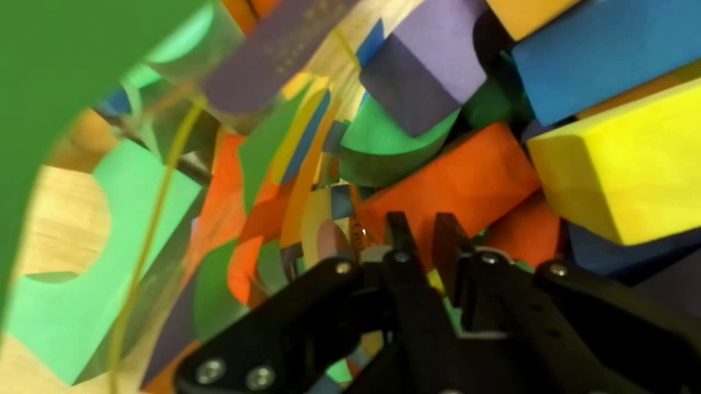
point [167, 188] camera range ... 0.262 m
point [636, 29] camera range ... 0.150 m
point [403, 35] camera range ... 0.163 m
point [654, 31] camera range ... 0.149 m
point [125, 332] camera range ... 0.276 m
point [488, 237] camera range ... 0.205 m
